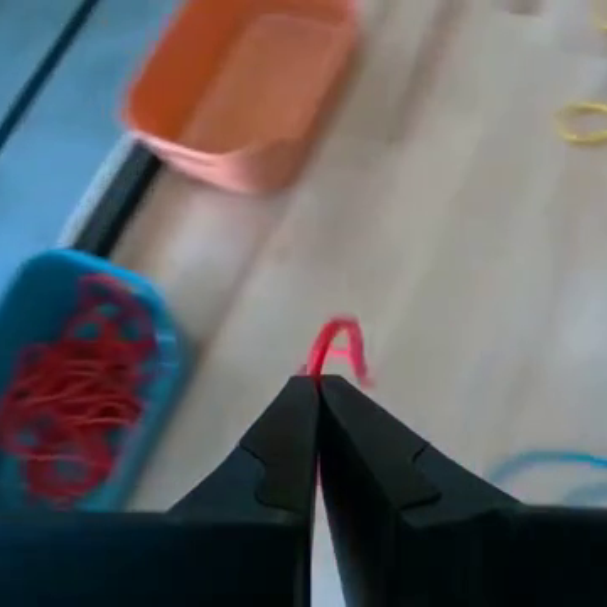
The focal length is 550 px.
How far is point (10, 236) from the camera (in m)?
1.557
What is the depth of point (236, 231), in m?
0.335
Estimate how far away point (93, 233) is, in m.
0.342
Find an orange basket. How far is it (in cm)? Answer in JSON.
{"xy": [230, 95], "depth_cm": 36.6}
